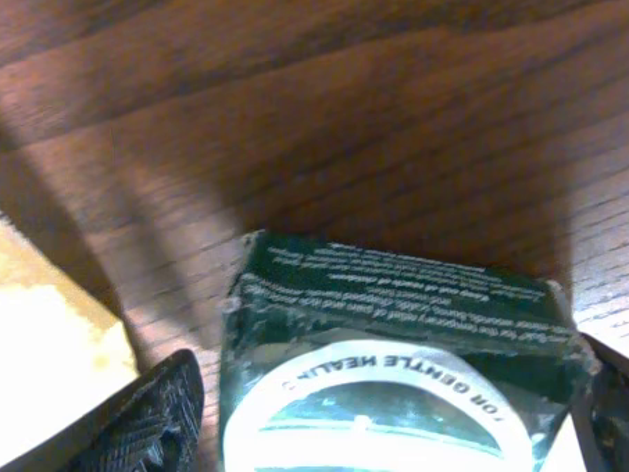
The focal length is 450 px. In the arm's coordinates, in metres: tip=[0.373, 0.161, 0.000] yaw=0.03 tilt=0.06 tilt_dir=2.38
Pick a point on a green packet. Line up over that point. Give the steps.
Green packet: at (408, 361)
Where the gripper would land: (371, 385)
Offset right in the image ≈ 0.007 m
Offset up in the image ≈ 0.022 m
Image right, in the arm's axes = (cos(yaw), sin(yaw)) = (cos(0.03), sin(0.03)) = (1.000, 0.030)
Image up, in the arm's axes = (-sin(yaw), cos(yaw)) = (-0.030, 1.000)
Move = offset right × image right + offset up × image up = 0.007 × (1.000, 0.030) + 0.022 × (-0.030, 1.000) = (0.006, 0.022) m
Goal = tip + move = (0.373, 0.161) + (0.006, 0.022) = (0.379, 0.183) m
Distance to move = √(0.006² + 0.022²) = 0.023 m
Lined up before moving (within 0.02 m)? 0.023 ≥ 0.02, so no
